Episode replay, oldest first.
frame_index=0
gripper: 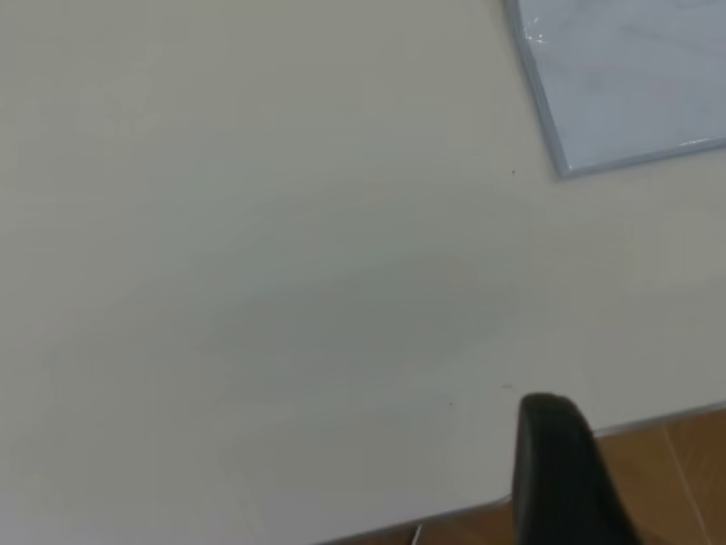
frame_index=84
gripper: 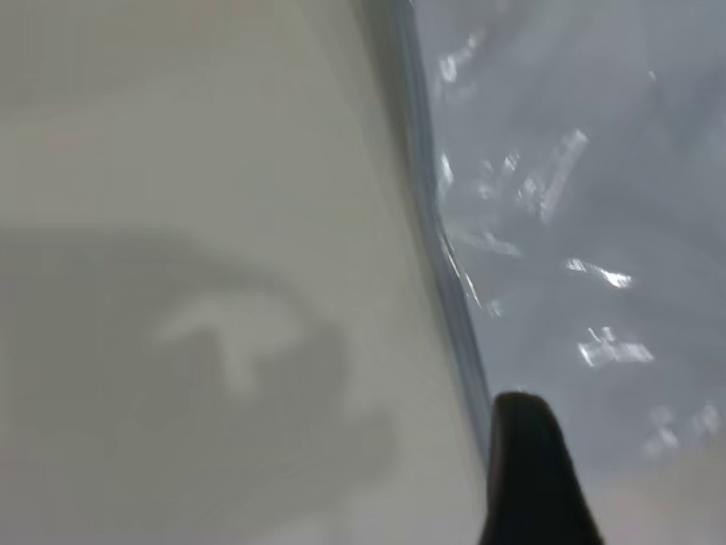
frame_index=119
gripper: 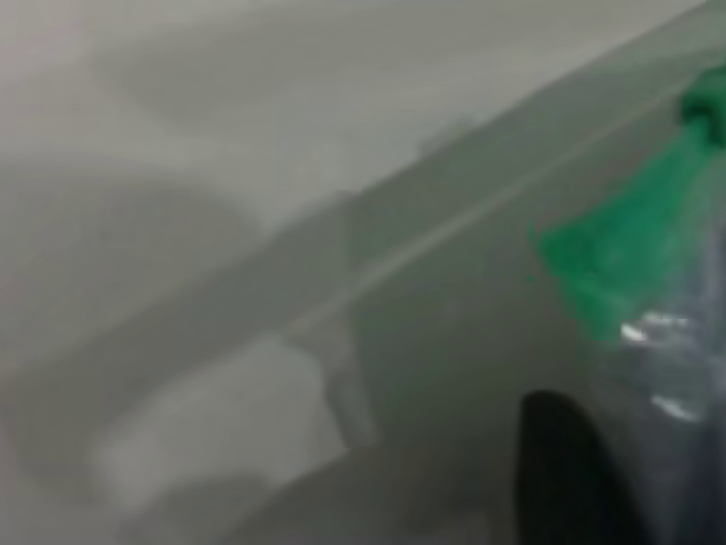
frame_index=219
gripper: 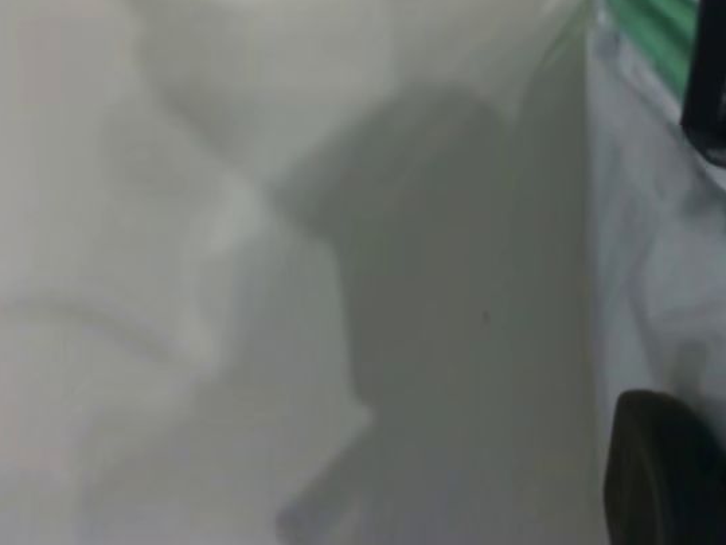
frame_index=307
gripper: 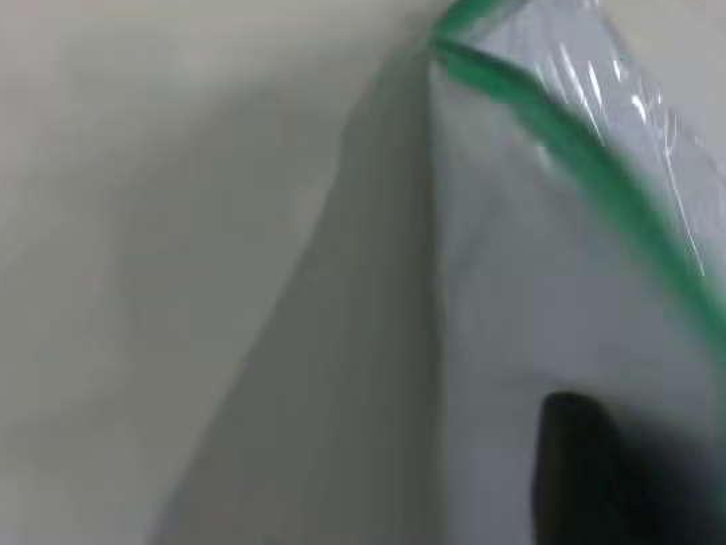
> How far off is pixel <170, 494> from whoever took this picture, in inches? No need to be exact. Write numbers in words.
Eight inches
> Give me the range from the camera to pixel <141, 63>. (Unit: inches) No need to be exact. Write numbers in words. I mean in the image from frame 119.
Five inches
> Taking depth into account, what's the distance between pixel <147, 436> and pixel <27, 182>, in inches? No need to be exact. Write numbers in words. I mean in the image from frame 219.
Three inches
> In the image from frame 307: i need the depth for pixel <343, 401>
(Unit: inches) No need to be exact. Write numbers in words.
Nine inches
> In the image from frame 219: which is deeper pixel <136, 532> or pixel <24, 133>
Pixel <24, 133>
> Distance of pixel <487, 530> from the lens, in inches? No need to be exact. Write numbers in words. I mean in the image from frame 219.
Eight inches
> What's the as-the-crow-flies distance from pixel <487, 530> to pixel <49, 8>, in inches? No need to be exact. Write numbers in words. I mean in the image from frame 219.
Seven inches
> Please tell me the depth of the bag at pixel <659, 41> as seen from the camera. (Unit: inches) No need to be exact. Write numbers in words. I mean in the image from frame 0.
Twenty-two inches
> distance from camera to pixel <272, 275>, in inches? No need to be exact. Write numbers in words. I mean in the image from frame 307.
Nine inches
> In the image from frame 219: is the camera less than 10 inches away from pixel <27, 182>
Yes
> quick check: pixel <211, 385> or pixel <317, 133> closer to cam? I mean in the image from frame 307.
Pixel <211, 385>
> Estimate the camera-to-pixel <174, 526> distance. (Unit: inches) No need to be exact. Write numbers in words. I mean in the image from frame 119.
Five inches
